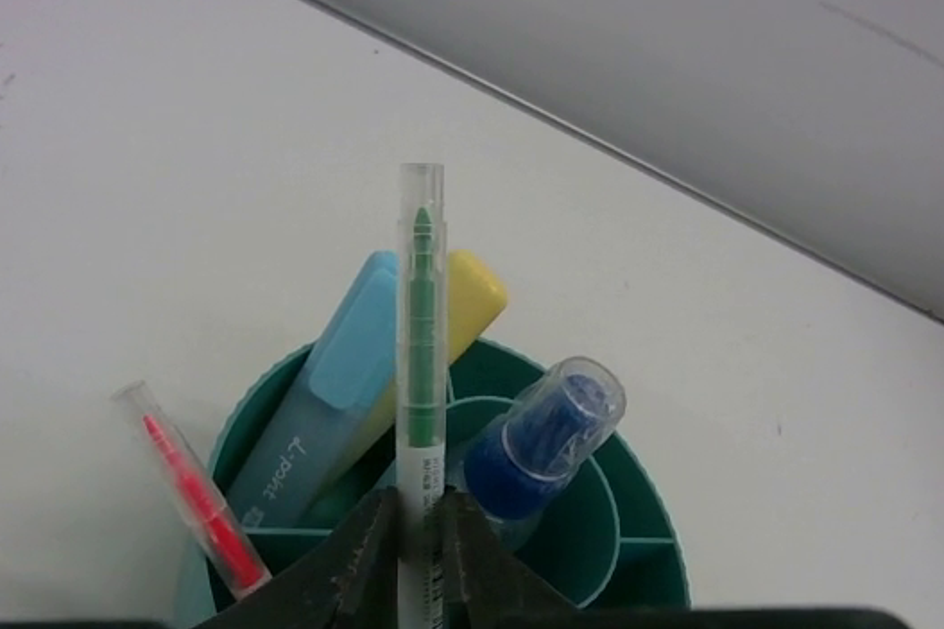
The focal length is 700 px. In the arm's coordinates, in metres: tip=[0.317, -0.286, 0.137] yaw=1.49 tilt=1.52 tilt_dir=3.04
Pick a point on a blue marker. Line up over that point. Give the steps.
Blue marker: pixel (348, 368)
Where the gripper would land: (417, 508)
Gap right in the image ≈ -0.012 m
Gap up in the image ≈ 0.050 m
Image right, in the arm's axes = (cos(yaw), sin(yaw)) = (cos(1.49), sin(1.49)) = (0.081, 0.997)
Image up, in the arm's axes = (-sin(yaw), cos(yaw)) = (-0.997, 0.081)
Move = gap right × image right + gap up × image up = -0.012 × (0.081, 0.997) + 0.050 × (-0.997, 0.081) = (-0.051, -0.008) m
Target = tip + move = (0.317, -0.286) + (-0.051, -0.008) = (0.266, -0.294) m
Length of the move = √((-0.051)² + (-0.008)²) = 0.052 m
Lined up before moving (within 0.02 m)? 0.052 ≥ 0.02, so no
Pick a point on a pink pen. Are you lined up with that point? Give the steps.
Pink pen: pixel (205, 511)
Where the gripper would land: (417, 508)
Gap right in the image ≈ -0.039 m
Gap up in the image ≈ 0.002 m
Image right, in the arm's axes = (cos(yaw), sin(yaw)) = (cos(1.49), sin(1.49)) = (0.081, 0.997)
Image up, in the arm's axes = (-sin(yaw), cos(yaw)) = (-0.997, 0.081)
Move = gap right × image right + gap up × image up = -0.039 × (0.081, 0.997) + 0.002 × (-0.997, 0.081) = (-0.005, -0.039) m
Target = tip + move = (0.317, -0.286) + (-0.005, -0.039) = (0.312, -0.325) m
Length of the move = √((-0.005)² + (-0.039)²) = 0.039 m
Lined up (within 0.02 m)? 0.039 ≥ 0.02, so no
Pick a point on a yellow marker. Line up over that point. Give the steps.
Yellow marker: pixel (475, 294)
Where the gripper would land: (417, 508)
Gap right in the image ≈ 0.018 m
Gap up in the image ≈ 0.076 m
Image right, in the arm's axes = (cos(yaw), sin(yaw)) = (cos(1.49), sin(1.49)) = (0.081, 0.997)
Image up, in the arm's axes = (-sin(yaw), cos(yaw)) = (-0.997, 0.081)
Move = gap right × image right + gap up × image up = 0.018 × (0.081, 0.997) + 0.076 × (-0.997, 0.081) = (-0.074, 0.024) m
Target = tip + move = (0.317, -0.286) + (-0.074, 0.024) = (0.243, -0.262) m
Length of the move = √((-0.074)² + 0.024²) = 0.078 m
Lined up before moving (within 0.02 m)? 0.078 ≥ 0.02, so no
